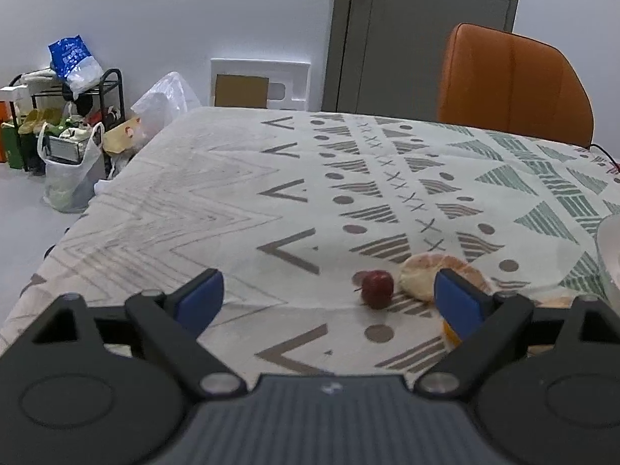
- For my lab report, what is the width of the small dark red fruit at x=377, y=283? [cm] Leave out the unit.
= 2.0
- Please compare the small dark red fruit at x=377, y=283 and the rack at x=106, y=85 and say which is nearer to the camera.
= small dark red fruit
